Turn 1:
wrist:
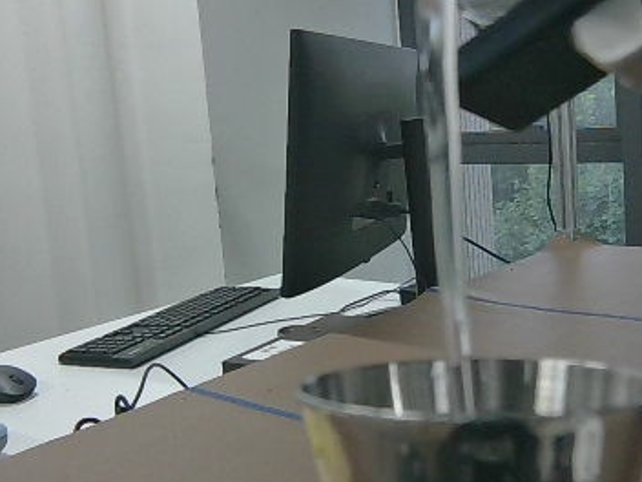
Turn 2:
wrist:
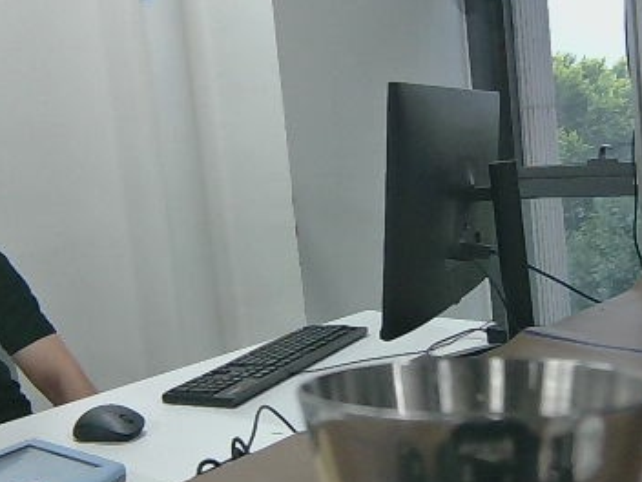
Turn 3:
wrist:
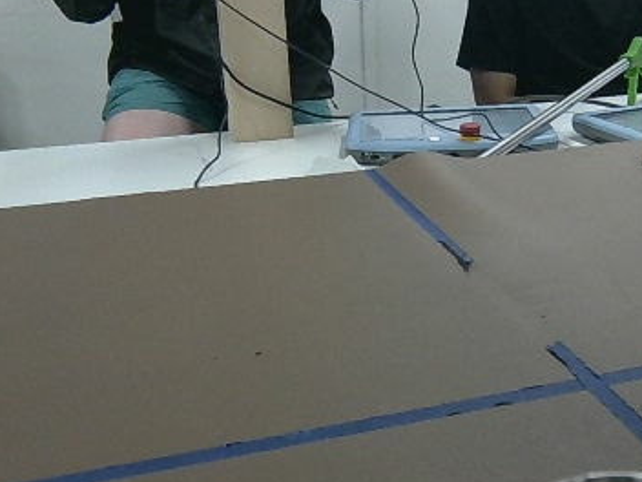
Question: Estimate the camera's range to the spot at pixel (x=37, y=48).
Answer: 241.3 cm

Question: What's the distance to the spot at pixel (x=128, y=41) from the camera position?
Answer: 164.6 cm

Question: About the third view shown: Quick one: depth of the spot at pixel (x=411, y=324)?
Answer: 45.8 cm

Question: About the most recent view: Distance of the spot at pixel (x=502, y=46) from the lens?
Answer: 175.5 cm

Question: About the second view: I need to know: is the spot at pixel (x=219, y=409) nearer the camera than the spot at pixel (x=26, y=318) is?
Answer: Yes

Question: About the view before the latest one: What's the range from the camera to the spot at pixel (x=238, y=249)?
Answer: 269.7 cm

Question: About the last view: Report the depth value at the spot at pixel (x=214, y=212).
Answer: 66.1 cm

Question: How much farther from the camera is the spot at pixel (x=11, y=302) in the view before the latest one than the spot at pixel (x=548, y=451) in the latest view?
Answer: 127.5 cm

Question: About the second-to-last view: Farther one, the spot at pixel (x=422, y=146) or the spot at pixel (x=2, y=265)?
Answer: The spot at pixel (x=2, y=265)

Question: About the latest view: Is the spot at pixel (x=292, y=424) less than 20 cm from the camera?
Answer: No

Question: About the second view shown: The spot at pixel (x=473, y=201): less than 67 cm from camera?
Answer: No

